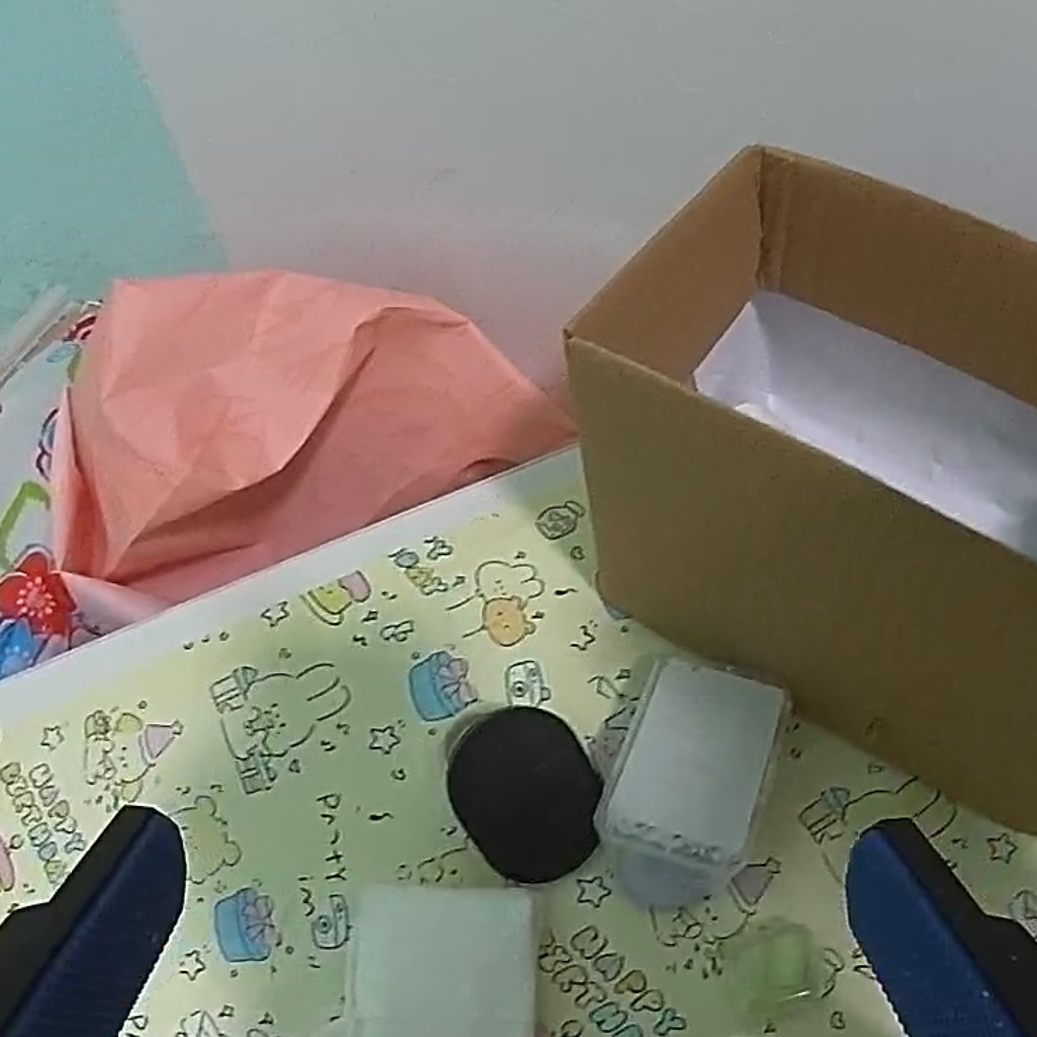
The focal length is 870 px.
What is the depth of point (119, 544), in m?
0.40
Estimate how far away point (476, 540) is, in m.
0.40
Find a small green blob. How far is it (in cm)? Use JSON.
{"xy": [775, 964], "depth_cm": 28.1}
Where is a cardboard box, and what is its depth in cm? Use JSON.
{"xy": [910, 631], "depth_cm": 24.6}
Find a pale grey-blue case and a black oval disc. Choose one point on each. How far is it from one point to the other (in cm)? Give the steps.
Pale grey-blue case: pixel (692, 793), depth ≈ 28.7 cm
Black oval disc: pixel (520, 798), depth ≈ 30.3 cm
Offset across the image ≈ 6.0 cm
Depth offset = 30.3 - 28.7 = 1.6 cm
Straight-line distance = sqrt(offset across the image^2 + depth offset^2) = sqrt(6.0^2 + 1.6^2) = 6.2 cm
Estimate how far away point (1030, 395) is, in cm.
29.7
